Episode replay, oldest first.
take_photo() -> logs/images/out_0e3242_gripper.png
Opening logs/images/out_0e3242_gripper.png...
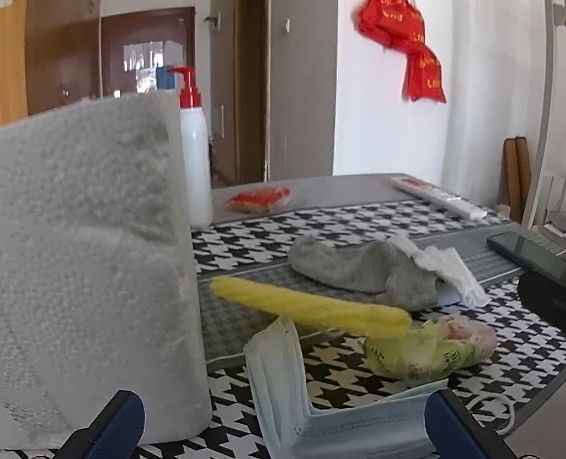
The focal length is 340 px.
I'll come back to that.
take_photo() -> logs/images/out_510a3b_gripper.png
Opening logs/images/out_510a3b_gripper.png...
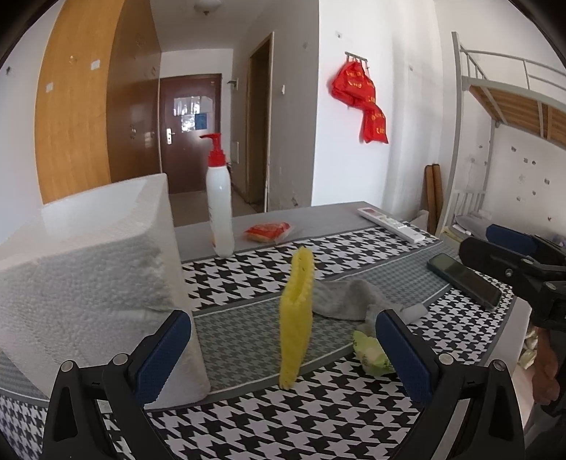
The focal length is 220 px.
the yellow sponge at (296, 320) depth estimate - 123 mm
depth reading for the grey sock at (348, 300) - 255 mm
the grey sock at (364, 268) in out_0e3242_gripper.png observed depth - 293 mm
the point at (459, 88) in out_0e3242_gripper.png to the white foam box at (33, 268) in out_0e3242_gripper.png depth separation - 1508 mm
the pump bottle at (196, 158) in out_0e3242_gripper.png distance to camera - 378 mm
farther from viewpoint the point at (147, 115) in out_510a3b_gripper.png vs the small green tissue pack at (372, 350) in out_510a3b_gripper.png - the point at (147, 115) in out_510a3b_gripper.png
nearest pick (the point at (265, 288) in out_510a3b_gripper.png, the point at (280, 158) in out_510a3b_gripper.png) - the point at (265, 288) in out_510a3b_gripper.png
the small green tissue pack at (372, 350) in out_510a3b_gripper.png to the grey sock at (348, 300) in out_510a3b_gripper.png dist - 90 mm
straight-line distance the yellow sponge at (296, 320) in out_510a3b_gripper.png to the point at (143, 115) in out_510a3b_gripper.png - 2587 mm
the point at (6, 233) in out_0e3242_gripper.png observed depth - 87 mm
